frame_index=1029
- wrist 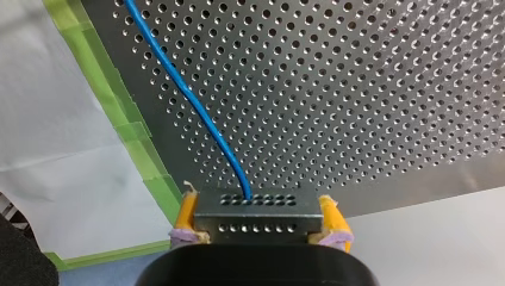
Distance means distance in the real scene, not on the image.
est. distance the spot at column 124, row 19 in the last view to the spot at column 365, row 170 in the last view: 0.348 m.
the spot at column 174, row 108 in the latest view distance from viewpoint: 0.444 m.
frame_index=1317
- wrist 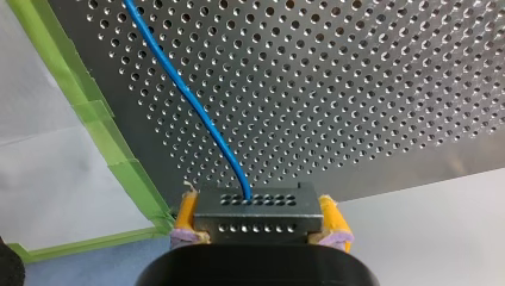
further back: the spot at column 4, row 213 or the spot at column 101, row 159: The spot at column 4, row 213.
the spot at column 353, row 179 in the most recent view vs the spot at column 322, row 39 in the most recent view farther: The spot at column 353, row 179 in the most recent view.
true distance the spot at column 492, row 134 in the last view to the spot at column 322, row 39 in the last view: 0.242 m.
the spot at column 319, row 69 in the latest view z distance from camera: 0.384 m.
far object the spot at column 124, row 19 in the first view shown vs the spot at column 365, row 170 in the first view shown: The spot at column 365, row 170 in the first view shown.
